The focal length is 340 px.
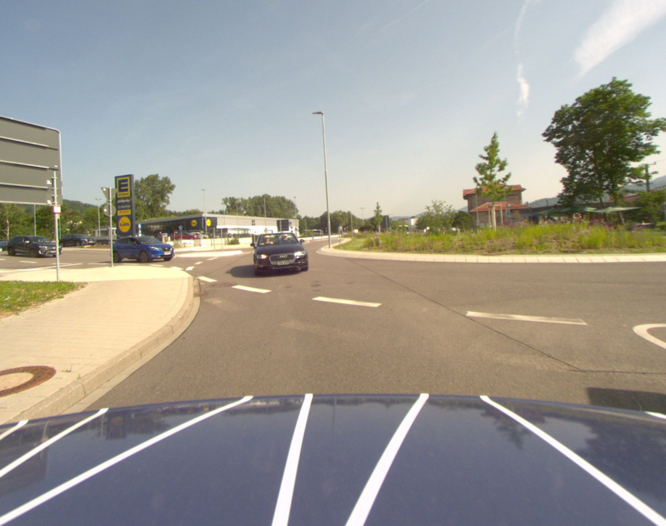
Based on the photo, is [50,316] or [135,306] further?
[135,306]

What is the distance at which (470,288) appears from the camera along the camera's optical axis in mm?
8513

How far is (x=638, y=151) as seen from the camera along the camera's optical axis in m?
37.1

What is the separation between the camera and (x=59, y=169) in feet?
39.1

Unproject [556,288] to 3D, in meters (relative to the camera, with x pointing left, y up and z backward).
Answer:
(-4.90, -0.51, -8.06)

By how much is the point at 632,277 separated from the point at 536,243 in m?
6.62

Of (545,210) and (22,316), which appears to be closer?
(22,316)

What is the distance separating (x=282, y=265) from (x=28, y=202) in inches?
371

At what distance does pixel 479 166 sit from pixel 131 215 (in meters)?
35.9

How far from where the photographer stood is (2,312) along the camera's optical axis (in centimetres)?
619

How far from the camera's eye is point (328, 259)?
15.6m

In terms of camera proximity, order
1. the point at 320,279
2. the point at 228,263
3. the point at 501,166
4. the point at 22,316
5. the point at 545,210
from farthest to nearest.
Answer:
the point at 545,210
the point at 501,166
the point at 228,263
the point at 320,279
the point at 22,316

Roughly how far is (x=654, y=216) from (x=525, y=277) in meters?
41.2

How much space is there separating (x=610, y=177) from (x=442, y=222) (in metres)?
25.1

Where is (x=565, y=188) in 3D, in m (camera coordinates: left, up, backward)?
(-25.06, 8.21, -38.32)

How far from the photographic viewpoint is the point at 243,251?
93.0 ft

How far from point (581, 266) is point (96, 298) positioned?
13.3m

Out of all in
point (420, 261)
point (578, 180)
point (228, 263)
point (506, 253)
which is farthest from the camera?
point (578, 180)

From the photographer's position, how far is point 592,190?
121 feet

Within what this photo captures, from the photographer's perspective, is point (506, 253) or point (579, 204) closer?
point (506, 253)

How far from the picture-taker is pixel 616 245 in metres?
15.8

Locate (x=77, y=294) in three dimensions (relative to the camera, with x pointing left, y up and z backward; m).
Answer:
(6.31, -0.77, -8.10)

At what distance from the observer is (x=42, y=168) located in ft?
37.6
